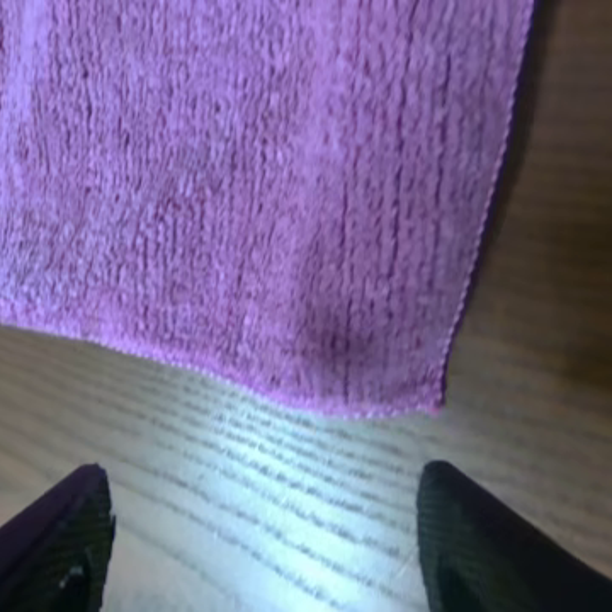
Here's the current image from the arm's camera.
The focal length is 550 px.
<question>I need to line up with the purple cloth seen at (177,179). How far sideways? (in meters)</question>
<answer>Best guess: 0.022 m left.</answer>
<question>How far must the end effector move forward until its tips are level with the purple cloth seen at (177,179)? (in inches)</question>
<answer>I'd say 3.2 in.</answer>
